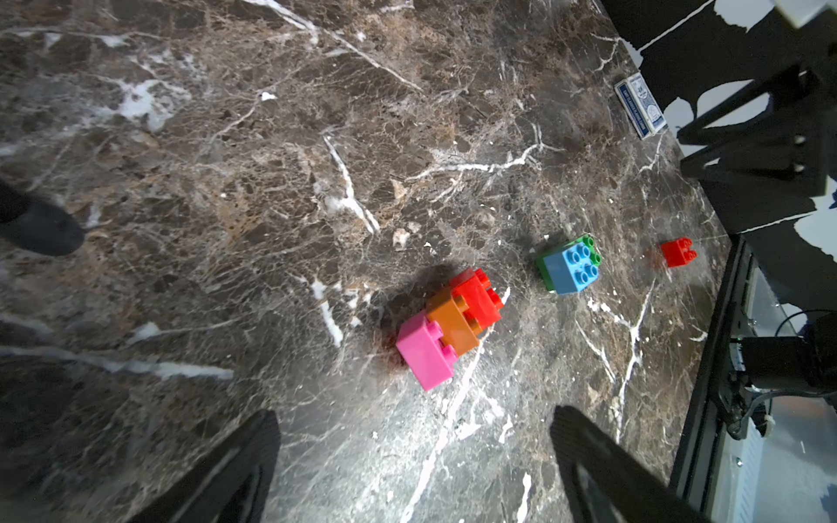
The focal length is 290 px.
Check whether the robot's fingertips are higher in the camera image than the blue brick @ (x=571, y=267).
no

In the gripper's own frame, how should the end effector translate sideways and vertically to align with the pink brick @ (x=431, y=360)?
right 1cm and down 4cm

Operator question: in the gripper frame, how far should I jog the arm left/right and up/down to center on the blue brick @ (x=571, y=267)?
right 13cm and down 3cm

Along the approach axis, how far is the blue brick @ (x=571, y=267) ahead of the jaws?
14cm

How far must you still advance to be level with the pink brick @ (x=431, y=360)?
6cm

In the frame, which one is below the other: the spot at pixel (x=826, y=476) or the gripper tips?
the spot at pixel (x=826, y=476)

